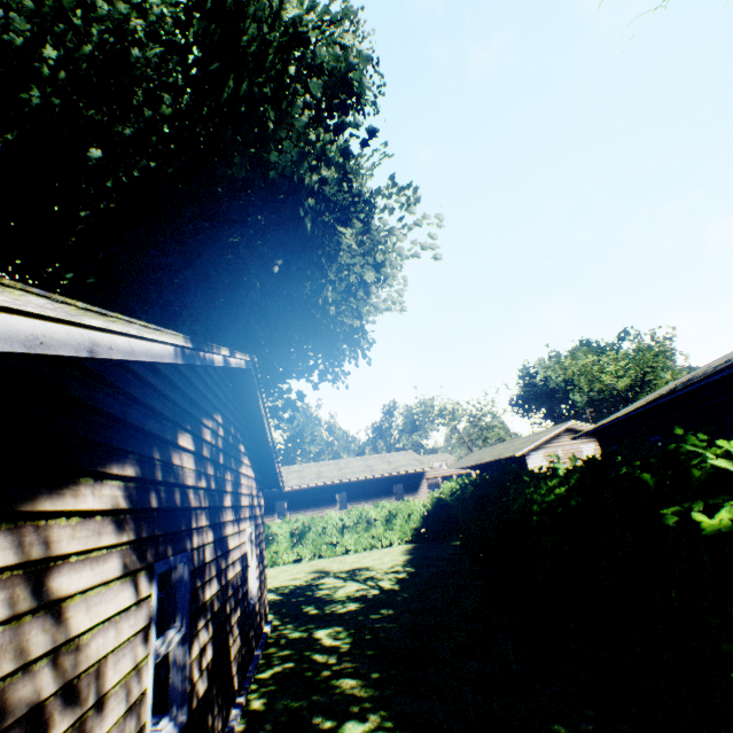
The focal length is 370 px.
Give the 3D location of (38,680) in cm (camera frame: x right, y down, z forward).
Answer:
(-171, 164, 191)

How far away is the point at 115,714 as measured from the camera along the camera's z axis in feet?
8.40

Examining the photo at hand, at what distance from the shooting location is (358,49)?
429 inches

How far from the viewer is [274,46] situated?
21.5ft

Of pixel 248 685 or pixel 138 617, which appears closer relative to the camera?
pixel 138 617

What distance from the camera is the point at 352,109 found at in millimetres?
11524

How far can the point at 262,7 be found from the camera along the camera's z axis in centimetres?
663

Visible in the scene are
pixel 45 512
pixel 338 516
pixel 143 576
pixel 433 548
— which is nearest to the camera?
pixel 45 512

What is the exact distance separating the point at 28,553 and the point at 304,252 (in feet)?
34.1

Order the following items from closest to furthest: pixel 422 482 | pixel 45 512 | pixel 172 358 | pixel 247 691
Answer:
pixel 45 512, pixel 172 358, pixel 247 691, pixel 422 482

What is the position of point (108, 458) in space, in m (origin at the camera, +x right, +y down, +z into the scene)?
(-1.94, 0.69, 2.76)

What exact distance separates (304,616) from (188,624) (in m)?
7.68

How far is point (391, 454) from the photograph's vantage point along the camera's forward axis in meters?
37.4

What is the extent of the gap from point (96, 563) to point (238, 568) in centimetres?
498

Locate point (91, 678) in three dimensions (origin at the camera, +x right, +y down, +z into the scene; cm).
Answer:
(-176, 199, 234)

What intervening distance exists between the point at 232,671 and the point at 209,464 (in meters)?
3.36

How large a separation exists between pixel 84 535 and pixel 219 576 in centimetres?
377

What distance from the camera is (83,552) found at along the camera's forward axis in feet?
7.77

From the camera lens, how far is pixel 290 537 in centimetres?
2071

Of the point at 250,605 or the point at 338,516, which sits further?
the point at 338,516

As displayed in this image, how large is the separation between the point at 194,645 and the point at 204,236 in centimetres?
1281

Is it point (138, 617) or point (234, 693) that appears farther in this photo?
point (234, 693)

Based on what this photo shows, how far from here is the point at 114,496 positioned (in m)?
2.80
